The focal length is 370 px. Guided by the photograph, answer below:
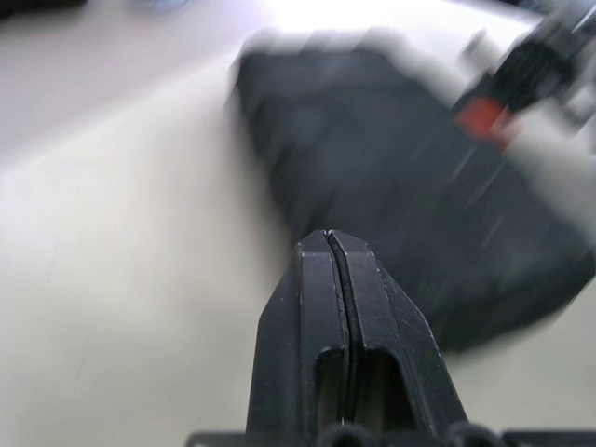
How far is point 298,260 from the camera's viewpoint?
0.243ft

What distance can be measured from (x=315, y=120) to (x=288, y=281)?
0.156 meters

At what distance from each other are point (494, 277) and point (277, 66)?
7.35 inches

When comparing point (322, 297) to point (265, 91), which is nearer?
point (322, 297)

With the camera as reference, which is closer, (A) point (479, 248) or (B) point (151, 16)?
(A) point (479, 248)

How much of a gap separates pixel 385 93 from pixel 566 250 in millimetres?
141

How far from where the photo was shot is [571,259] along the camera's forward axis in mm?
161

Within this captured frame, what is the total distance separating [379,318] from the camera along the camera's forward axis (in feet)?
0.208

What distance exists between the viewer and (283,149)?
0.641 feet

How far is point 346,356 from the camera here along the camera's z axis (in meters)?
0.060

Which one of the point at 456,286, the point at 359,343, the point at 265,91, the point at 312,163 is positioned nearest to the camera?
the point at 359,343

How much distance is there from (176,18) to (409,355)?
0.425 m

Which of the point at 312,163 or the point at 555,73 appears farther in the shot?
the point at 555,73

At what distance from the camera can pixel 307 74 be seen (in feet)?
0.803

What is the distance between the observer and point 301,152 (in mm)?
190

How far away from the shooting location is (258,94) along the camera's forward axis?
230 millimetres

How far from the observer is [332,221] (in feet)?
0.517

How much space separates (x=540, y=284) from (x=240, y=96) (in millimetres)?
210

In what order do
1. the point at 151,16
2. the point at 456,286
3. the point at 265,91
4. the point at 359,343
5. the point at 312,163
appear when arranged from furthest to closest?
the point at 151,16, the point at 265,91, the point at 312,163, the point at 456,286, the point at 359,343

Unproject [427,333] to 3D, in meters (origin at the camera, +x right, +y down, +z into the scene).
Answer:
(0.022, 0.018, 0.062)

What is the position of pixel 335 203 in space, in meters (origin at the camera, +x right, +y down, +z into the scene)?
(0.017, -0.010, 0.166)

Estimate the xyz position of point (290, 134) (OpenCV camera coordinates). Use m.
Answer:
(-0.004, -0.049, 0.200)

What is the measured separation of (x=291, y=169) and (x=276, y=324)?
13.2cm
